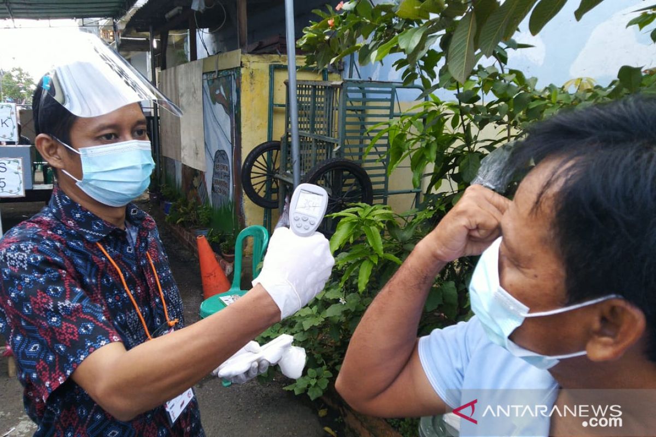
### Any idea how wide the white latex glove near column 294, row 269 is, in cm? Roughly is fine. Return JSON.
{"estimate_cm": 9}

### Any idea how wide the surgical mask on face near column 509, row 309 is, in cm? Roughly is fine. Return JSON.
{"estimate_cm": 15}

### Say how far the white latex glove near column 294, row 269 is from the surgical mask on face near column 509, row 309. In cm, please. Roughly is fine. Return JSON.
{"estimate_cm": 27}

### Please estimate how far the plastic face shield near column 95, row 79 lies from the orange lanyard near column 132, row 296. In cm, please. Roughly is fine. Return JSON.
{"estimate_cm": 31}

